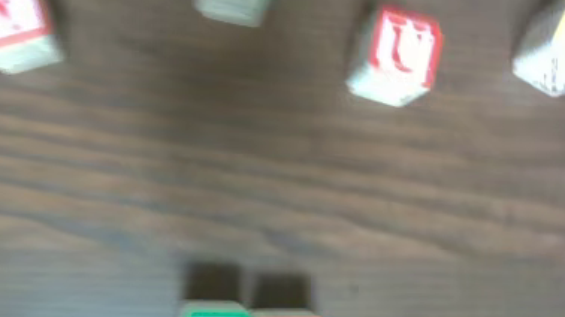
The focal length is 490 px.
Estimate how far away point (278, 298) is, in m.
0.24
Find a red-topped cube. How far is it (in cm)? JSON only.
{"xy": [402, 39], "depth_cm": 22.3}
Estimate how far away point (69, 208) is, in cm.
23.5
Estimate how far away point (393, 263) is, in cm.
25.1
